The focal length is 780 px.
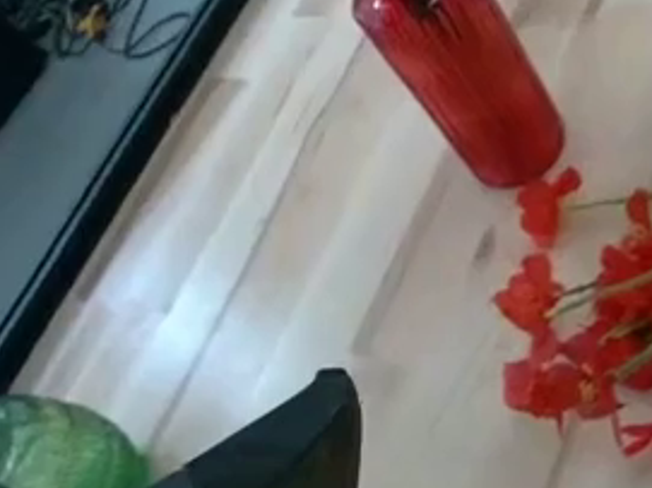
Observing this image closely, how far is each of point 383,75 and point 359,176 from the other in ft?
0.233

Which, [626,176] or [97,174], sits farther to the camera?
[97,174]

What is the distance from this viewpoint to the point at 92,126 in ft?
7.781

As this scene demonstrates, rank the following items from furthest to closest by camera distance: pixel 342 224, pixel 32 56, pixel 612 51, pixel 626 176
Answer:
pixel 32 56 → pixel 342 224 → pixel 612 51 → pixel 626 176

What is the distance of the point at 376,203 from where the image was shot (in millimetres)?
413

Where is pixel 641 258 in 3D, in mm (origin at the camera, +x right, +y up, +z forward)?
(116, -5, 273)

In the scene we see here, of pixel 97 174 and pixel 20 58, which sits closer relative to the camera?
pixel 97 174

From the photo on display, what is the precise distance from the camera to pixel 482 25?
30.2 cm

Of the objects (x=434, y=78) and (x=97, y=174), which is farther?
(x=97, y=174)

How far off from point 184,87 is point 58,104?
2117 millimetres

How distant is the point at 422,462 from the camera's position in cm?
32.2

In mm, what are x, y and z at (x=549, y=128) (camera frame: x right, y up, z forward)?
(102, 53, 344)

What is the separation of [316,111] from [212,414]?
0.188m

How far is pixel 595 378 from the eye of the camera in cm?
27.1

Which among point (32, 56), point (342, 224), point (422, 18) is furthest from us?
point (32, 56)

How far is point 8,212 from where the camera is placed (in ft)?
7.812

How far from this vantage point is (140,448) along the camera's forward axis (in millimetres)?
420

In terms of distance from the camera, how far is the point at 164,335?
455mm

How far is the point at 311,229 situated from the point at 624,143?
0.566ft

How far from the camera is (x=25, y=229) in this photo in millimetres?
2291

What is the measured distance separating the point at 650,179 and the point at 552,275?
6.1 centimetres

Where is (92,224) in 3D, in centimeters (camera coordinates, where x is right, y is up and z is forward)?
(-14.5, 1.2, 53.1)

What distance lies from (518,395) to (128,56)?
7.671ft
